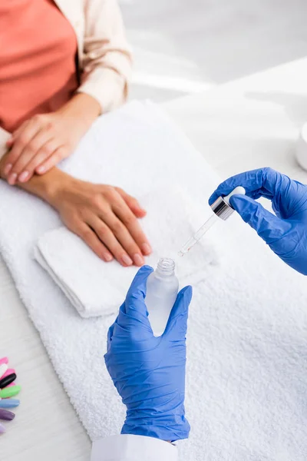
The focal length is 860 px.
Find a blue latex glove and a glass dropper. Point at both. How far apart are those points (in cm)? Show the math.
Blue latex glove: at (150, 364), depth ≈ 90.2 cm
Glass dropper: at (218, 213), depth ≈ 98.0 cm
Gap in the image plane ≈ 17.8 cm
Depth gap = 98.0 - 90.2 = 7.8 cm
Distance = √(gap in the image plane² + depth gap²) = √(17.8² + 7.8²) = 19.4 cm
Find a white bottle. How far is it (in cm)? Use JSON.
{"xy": [161, 294], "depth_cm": 95.6}
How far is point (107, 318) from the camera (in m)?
1.01
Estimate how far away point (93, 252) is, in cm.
106.5
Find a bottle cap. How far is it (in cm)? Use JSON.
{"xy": [225, 203], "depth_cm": 97.4}
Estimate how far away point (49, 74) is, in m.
1.27
